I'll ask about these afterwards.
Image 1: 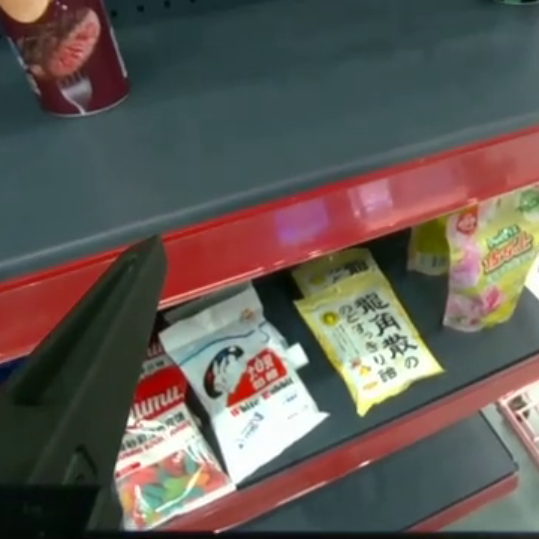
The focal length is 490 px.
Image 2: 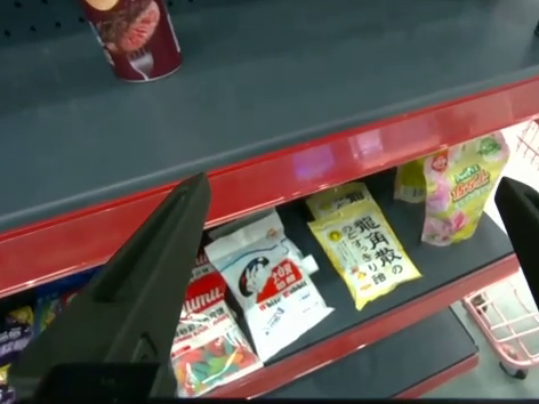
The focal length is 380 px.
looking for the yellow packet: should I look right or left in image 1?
right
